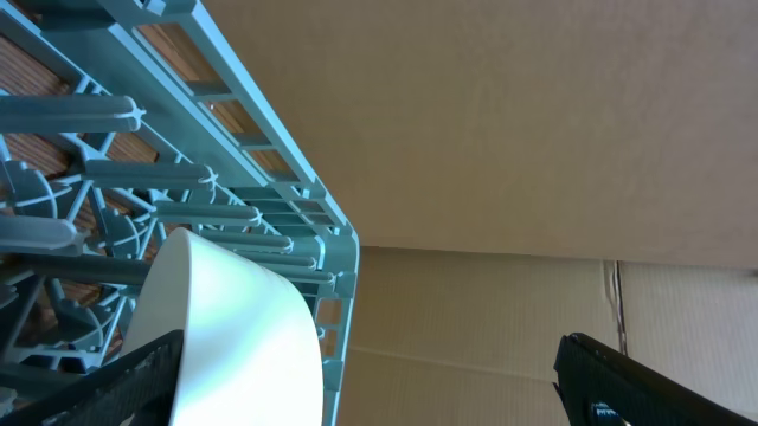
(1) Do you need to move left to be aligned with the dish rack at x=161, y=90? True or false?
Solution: true
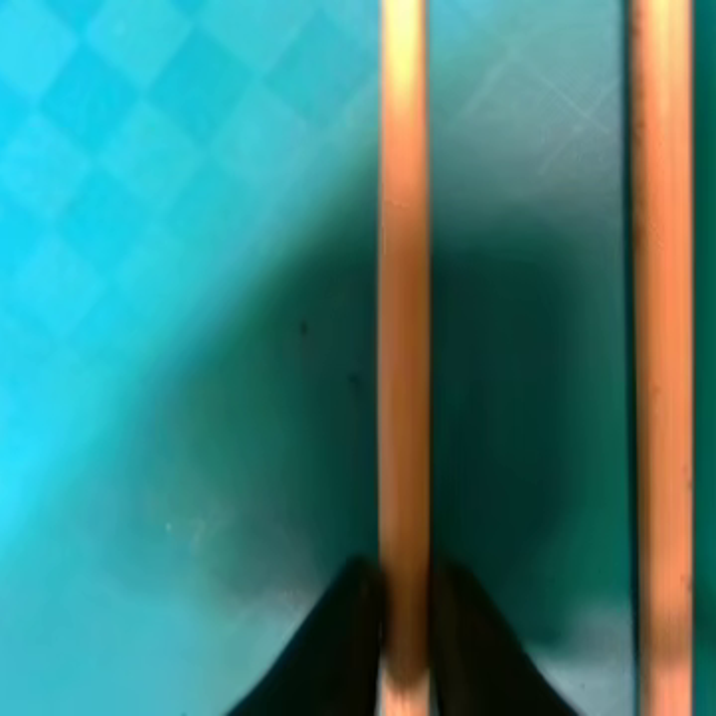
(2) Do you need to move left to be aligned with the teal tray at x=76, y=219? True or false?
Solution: true
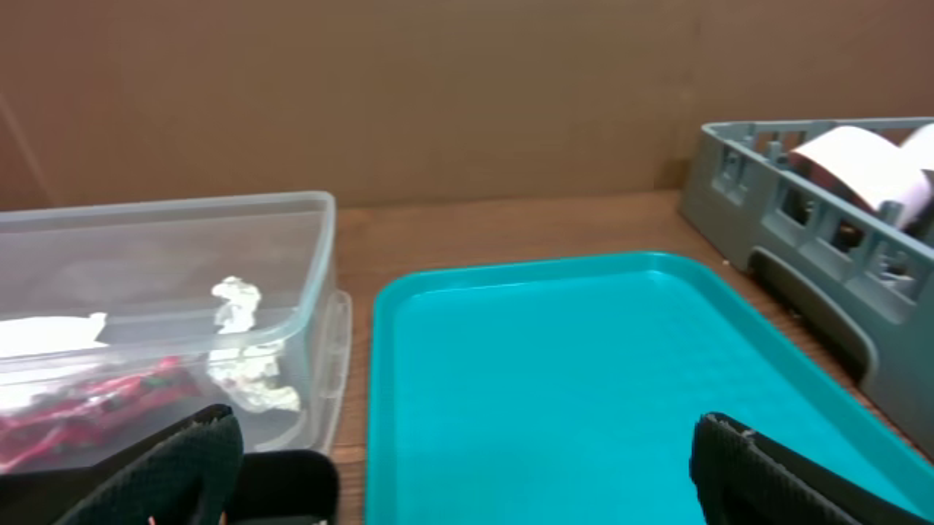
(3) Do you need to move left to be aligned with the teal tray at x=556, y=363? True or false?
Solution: false
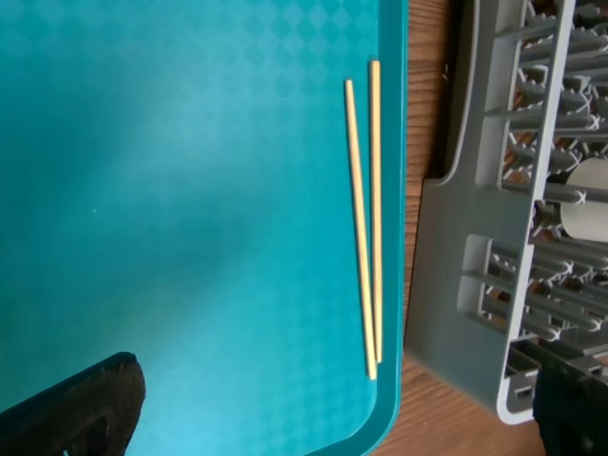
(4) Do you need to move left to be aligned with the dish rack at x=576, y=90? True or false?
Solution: false
